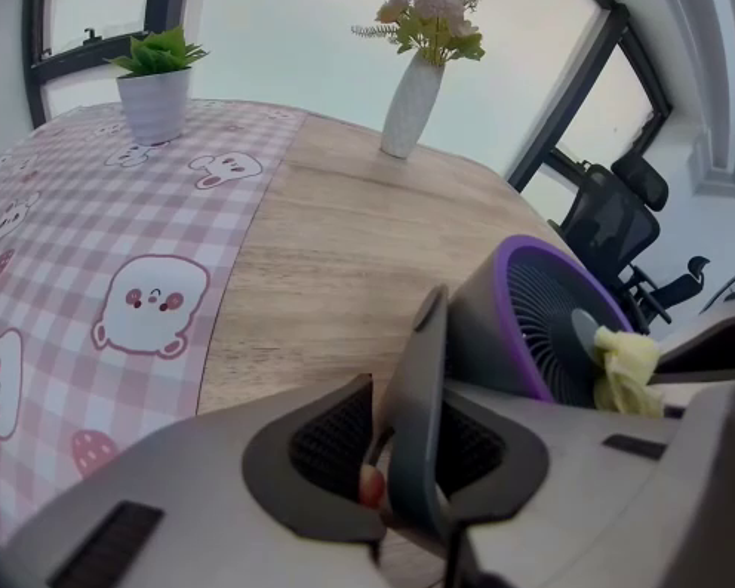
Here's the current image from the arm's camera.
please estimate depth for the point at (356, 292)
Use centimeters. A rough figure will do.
17 centimeters
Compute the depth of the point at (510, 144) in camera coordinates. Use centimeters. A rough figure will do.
83 centimeters
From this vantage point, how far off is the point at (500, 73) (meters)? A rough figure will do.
0.57 meters
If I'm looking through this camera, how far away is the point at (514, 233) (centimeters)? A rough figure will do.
33 centimeters
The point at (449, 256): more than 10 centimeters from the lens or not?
yes
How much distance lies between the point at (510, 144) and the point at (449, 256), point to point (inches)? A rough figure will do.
44 inches
